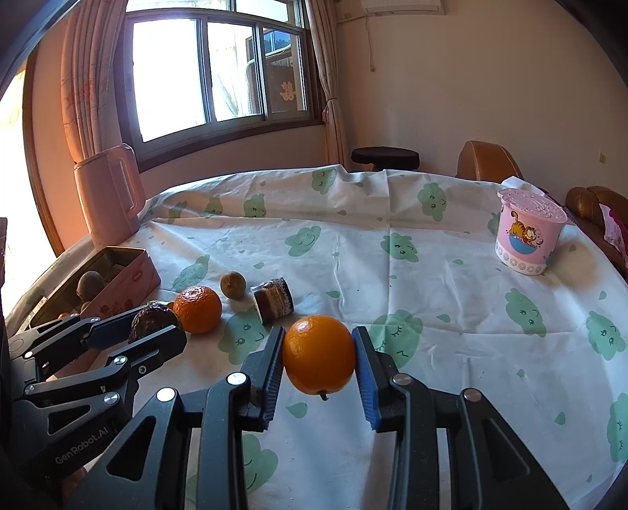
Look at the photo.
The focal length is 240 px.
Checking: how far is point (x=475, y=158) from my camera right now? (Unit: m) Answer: 0.951 metres
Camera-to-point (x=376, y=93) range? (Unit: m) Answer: 1.878 metres
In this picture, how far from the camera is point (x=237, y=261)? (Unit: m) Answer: 0.289 metres
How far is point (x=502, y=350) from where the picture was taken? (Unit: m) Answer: 0.148 metres
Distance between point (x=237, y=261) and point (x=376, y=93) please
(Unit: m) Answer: 2.466 metres
